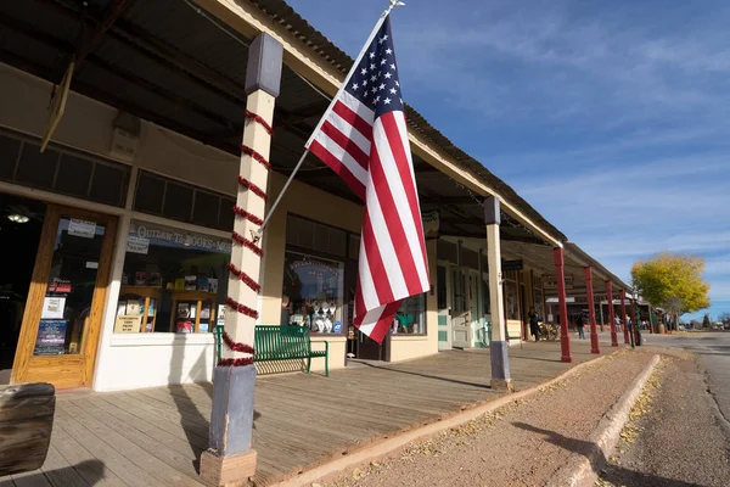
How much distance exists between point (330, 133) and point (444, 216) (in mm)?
7441

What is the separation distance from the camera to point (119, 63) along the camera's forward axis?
475 centimetres

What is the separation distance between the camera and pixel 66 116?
16.8 feet

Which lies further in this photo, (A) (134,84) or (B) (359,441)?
(A) (134,84)

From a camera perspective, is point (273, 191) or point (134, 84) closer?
point (134, 84)

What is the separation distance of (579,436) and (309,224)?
5804 millimetres

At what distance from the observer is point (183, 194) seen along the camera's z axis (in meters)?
6.21

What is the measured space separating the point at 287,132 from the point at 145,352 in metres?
3.75

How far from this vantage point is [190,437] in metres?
3.44

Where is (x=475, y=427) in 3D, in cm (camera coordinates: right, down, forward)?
(120, 201, 436)

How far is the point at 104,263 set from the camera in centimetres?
536

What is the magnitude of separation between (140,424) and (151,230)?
2.96 metres

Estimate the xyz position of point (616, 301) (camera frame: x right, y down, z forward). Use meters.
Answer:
(22.63, 5.21, 36.00)

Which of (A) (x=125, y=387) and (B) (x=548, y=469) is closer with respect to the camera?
(B) (x=548, y=469)

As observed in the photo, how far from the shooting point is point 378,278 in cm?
304

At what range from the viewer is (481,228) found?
37.7 ft

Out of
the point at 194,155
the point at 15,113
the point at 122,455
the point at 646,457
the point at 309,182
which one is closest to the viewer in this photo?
the point at 122,455

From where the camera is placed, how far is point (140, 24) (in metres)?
4.02

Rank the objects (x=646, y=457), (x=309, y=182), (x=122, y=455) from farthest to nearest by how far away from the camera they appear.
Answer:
(x=309, y=182) → (x=646, y=457) → (x=122, y=455)

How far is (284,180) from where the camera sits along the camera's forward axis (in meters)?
7.62

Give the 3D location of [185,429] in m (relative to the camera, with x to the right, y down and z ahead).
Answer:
(-1.65, 1.71, 3.68)

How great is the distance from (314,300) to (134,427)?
184 inches

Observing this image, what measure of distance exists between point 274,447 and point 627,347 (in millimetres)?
17676
